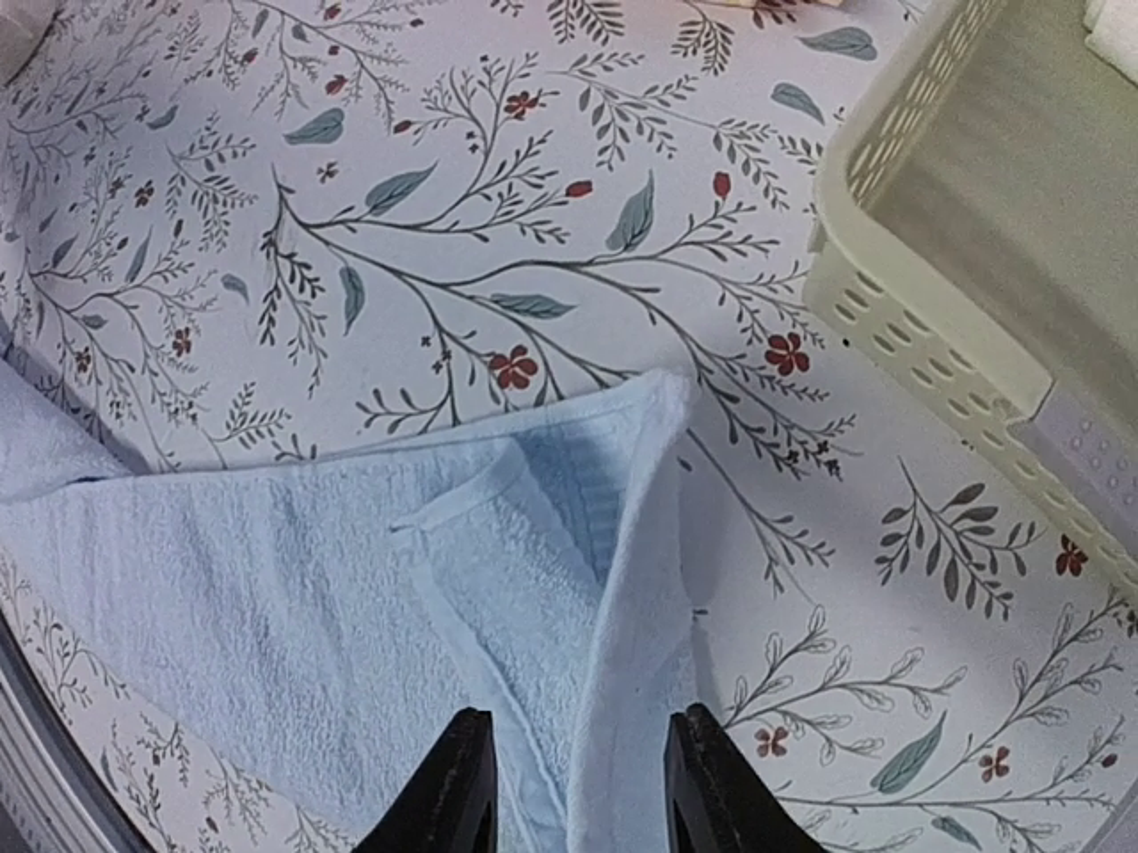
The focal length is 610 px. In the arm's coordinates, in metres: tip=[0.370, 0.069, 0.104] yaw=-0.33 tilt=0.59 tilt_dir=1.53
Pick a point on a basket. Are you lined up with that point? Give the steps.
Basket: at (978, 231)
Where the gripper would land: (630, 630)
Gap right in the image ≈ 0.129 m
Gap up in the image ≈ 0.124 m
Image right, in the arm's axes = (cos(yaw), sin(yaw)) = (cos(-0.33), sin(-0.33)) = (0.946, -0.324)
Image up, in the arm's axes = (-sin(yaw), cos(yaw)) = (0.324, 0.946)
Move = gap right · image right + gap up · image up = 0.129 · (0.946, -0.324) + 0.124 · (0.324, 0.946) = (0.162, 0.076) m
Goal = tip + move = (0.370, 0.069) + (0.162, 0.076) = (0.532, 0.145) m
Distance to move = √(0.162² + 0.076²) = 0.179 m
Lined up (within 0.02 m)? 0.179 ≥ 0.02, so no
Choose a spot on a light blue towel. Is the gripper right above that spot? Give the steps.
Light blue towel: at (313, 612)
Where the gripper would land: (630, 630)
Gap right in the image ≈ -0.121 m
Gap up in the image ≈ -0.002 m
Image right, in the arm's axes = (cos(yaw), sin(yaw)) = (cos(-0.33), sin(-0.33)) = (0.946, -0.324)
Image up, in the arm's axes = (-sin(yaw), cos(yaw)) = (0.324, 0.946)
Move = gap right · image right + gap up · image up = -0.121 · (0.946, -0.324) + (-0.002) · (0.324, 0.946) = (-0.115, 0.037) m
Goal = tip + move = (0.370, 0.069) + (-0.115, 0.037) = (0.255, 0.106) m
Distance to move = √((-0.115)² + 0.037²) = 0.121 m
Lined up (within 0.02 m)? 0.121 ≥ 0.02, so no
